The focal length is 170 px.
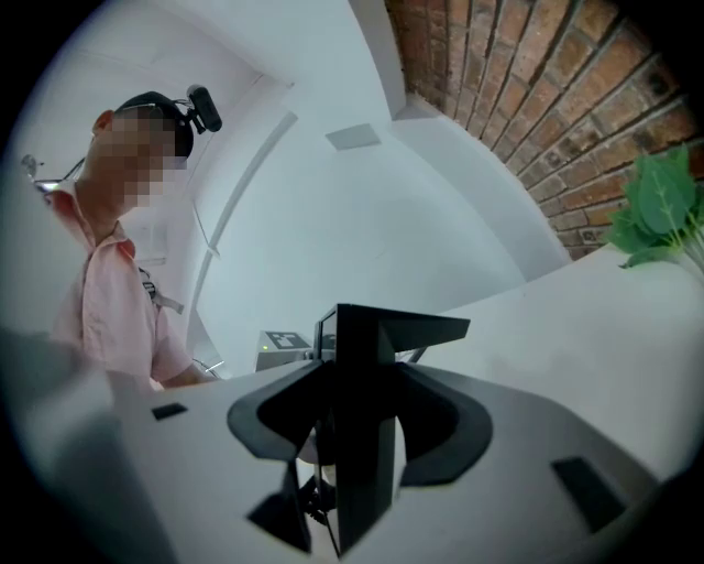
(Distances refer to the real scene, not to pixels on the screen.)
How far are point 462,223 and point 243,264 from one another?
137.6 centimetres

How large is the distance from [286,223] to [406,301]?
794 mm

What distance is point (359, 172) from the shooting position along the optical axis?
73.3cm

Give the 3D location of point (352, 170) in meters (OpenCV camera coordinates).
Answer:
(-0.019, -0.540, 0.742)

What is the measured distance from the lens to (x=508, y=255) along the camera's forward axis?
47.5cm

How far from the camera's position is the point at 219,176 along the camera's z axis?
103.5 centimetres

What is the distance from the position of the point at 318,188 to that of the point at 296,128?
1.658 feet

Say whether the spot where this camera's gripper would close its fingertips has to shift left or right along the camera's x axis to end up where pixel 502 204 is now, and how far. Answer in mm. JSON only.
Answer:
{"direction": "right", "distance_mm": 506}

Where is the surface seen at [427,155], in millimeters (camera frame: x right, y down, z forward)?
(257, -444, 494)

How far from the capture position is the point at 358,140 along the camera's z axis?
0.659 m

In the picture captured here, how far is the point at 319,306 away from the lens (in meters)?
0.910

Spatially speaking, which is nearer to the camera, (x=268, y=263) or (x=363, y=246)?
(x=363, y=246)

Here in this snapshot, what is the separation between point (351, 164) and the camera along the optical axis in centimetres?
73.9

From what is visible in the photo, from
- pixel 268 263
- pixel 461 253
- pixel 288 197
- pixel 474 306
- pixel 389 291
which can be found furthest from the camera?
pixel 268 263

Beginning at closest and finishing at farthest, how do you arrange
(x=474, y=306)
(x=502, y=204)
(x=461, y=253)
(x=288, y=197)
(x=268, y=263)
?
(x=474, y=306)
(x=502, y=204)
(x=461, y=253)
(x=288, y=197)
(x=268, y=263)

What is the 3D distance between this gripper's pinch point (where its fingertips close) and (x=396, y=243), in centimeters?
67.9

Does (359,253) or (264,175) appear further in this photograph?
(264,175)

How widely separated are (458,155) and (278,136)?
1.095 metres

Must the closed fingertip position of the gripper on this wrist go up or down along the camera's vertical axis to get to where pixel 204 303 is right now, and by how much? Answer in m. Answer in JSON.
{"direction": "down", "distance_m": 0.221}

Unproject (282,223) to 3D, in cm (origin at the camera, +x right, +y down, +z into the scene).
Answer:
(-44.6, -33.5, 92.4)

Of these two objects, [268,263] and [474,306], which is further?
[268,263]

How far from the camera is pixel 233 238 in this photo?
1.103 metres

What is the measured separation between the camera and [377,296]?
0.786 meters

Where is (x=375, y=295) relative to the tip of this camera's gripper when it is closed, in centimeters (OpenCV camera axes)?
(10.0, 2.9, 68.3)

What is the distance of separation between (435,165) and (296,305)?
97.9 centimetres

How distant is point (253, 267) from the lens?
1057 mm

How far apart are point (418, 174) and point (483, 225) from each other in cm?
34.9
